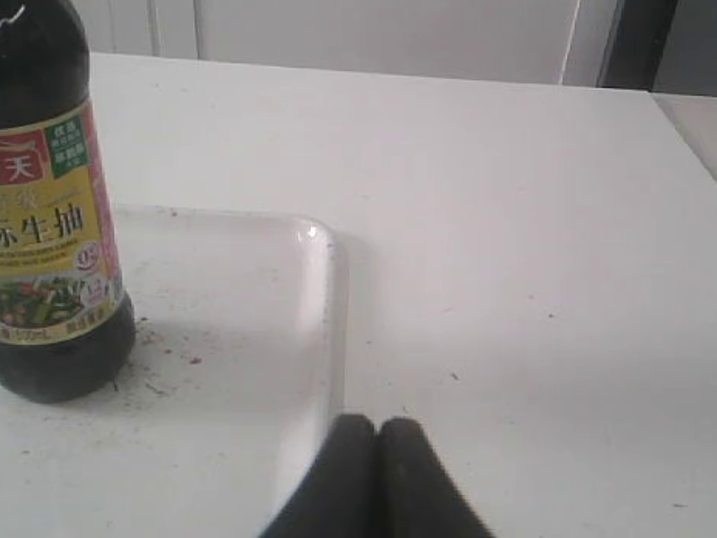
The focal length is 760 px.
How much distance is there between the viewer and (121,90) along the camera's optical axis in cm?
65.8

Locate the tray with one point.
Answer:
[240,382]

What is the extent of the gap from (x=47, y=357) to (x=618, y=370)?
0.876 feet

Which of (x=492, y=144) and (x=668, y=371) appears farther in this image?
(x=492, y=144)

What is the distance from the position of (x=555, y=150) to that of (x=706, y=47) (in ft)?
1.380

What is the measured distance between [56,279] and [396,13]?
1.851 ft

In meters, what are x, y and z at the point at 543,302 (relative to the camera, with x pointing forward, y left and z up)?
(0.422, -0.103, -0.018)

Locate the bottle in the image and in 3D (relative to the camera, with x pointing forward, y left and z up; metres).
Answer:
(27, 197), at (0.293, 0.125, 0.027)

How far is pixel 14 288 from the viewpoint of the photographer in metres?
0.310

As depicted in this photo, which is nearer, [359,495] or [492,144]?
[359,495]

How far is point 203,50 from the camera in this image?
79.3cm

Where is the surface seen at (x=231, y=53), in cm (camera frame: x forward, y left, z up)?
(79.9, 13.2, 22.4)

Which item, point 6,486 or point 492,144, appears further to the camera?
point 492,144

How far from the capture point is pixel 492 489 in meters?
0.313

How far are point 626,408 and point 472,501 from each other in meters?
0.097

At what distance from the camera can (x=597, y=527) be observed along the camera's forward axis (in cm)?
29.9

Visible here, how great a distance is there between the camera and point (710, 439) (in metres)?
0.340

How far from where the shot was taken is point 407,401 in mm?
354

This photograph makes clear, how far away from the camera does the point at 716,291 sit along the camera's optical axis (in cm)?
43.7
